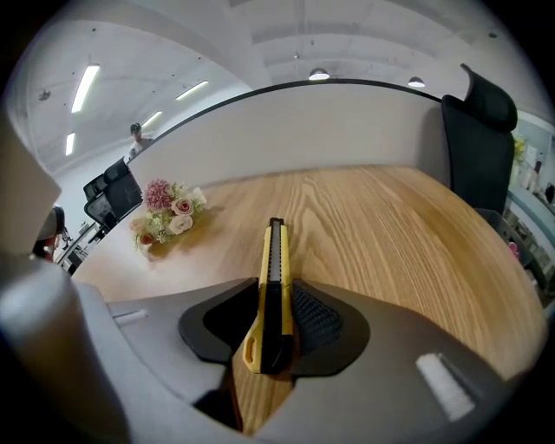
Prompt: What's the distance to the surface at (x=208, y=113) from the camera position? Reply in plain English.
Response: The range from the camera to the surface at (x=208, y=113) is 12.4 inches.

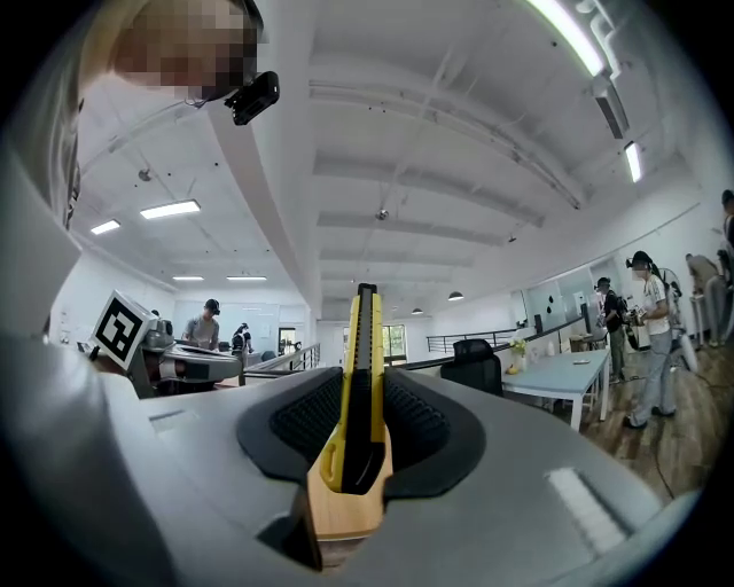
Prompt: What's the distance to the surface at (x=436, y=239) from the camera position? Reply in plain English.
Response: The range from the camera to the surface at (x=436, y=239) is 180.9 inches.

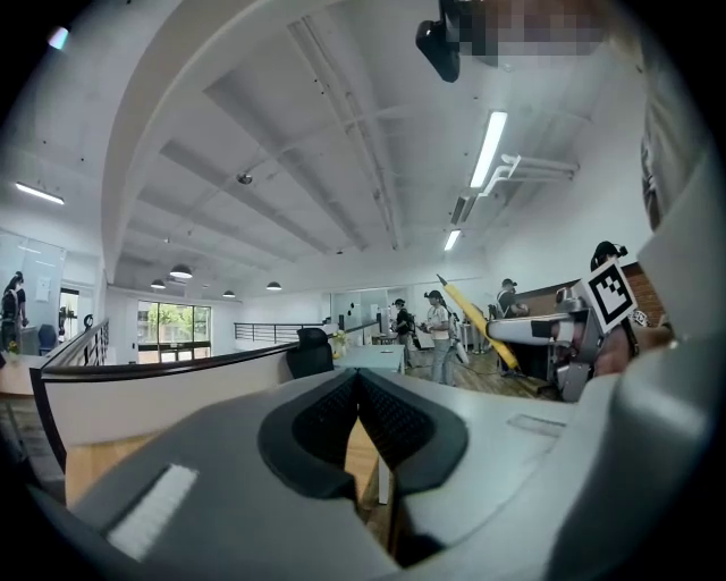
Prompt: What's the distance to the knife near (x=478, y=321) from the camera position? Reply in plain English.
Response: The range from the camera to the knife near (x=478, y=321) is 7.9 inches.

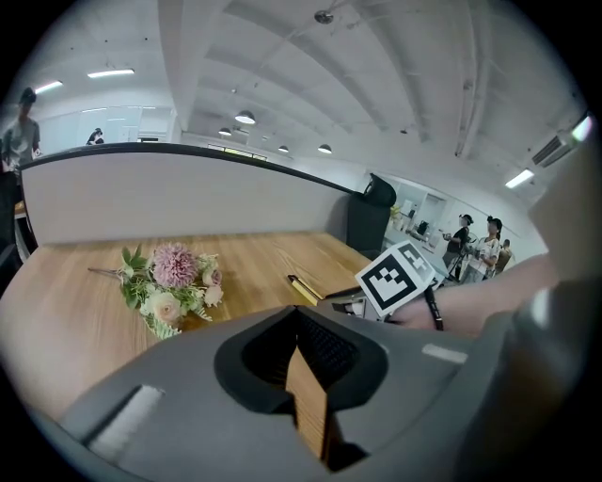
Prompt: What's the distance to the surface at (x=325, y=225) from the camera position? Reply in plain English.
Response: The range from the camera to the surface at (x=325, y=225) is 31.9 inches.

